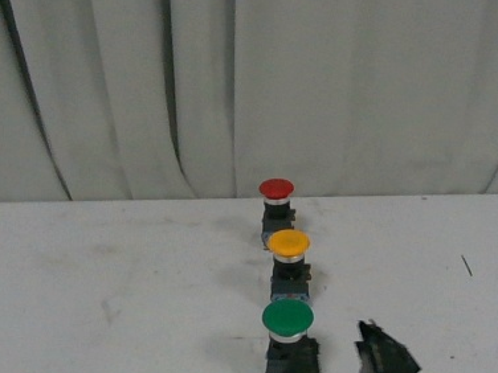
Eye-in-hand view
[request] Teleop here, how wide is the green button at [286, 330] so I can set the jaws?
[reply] 3.8 centimeters
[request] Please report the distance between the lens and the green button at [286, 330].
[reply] 38.6 centimeters
